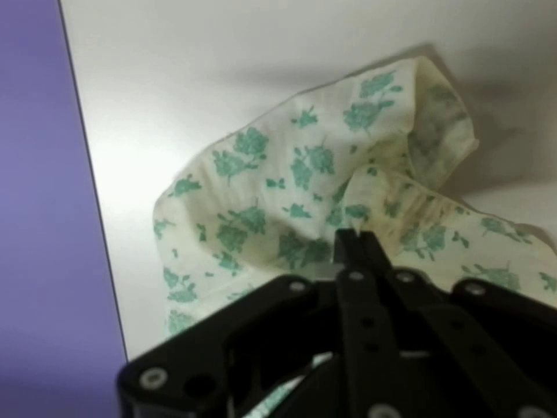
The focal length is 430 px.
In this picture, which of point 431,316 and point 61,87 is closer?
point 431,316

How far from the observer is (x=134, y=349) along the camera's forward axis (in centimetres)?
23.0

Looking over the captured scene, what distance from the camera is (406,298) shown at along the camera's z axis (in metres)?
0.12

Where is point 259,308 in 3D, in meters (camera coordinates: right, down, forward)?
(-0.005, 0.026, 0.109)

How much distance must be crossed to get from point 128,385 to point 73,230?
14.4 centimetres

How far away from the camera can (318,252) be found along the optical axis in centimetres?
20.2

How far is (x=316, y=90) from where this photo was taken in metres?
0.18

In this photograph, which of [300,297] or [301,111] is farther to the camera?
[301,111]

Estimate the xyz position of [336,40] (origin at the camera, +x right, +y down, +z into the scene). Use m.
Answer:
(0.024, -0.070, 0.177)

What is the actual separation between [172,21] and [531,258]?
0.600 feet

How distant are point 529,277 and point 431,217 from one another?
48 mm

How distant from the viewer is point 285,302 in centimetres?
11.2

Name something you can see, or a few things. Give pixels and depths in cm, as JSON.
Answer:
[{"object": "cloth", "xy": [261, 168], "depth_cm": 19.1}]

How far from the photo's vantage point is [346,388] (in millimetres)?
76

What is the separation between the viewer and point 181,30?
17.5 centimetres

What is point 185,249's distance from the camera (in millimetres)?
173

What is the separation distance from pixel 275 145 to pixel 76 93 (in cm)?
8.8

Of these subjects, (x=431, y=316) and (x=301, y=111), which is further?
(x=301, y=111)
